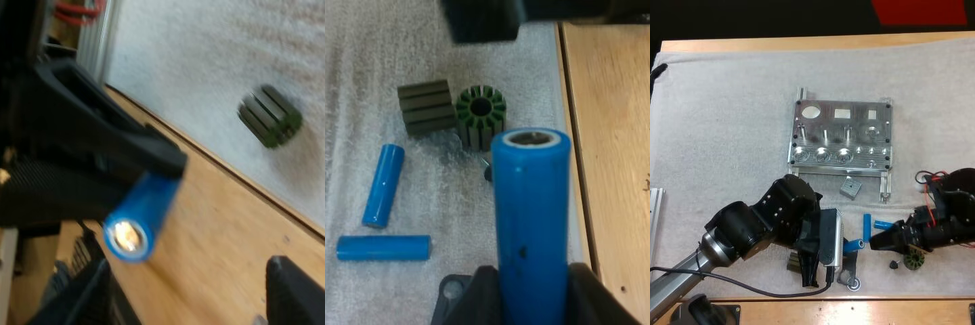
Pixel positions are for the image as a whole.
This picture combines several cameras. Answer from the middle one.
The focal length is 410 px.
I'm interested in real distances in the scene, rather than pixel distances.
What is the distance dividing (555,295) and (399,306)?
0.242m

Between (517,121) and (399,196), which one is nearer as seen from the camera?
(399,196)

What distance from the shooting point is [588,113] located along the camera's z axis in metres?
0.365

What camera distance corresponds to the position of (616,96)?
1.223 ft

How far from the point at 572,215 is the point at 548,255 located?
0.253m

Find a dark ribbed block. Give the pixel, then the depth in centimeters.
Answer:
(427, 108), 34.0 centimeters

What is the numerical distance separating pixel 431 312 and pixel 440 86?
0.178m

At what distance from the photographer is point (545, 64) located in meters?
0.386

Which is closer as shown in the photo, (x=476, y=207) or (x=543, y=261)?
(x=543, y=261)

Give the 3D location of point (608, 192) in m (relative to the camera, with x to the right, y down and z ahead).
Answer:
(0.100, 0.024, 0.336)

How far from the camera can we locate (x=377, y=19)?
406 millimetres

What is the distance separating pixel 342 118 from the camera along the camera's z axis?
0.363 metres

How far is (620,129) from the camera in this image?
0.359 metres

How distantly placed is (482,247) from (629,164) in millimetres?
143

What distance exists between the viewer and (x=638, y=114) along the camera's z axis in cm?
36.5

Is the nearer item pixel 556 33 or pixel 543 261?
pixel 543 261

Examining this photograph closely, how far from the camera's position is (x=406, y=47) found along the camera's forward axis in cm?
39.3

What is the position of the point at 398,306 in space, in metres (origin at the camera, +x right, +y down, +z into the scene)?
(-0.063, 0.104, 0.302)
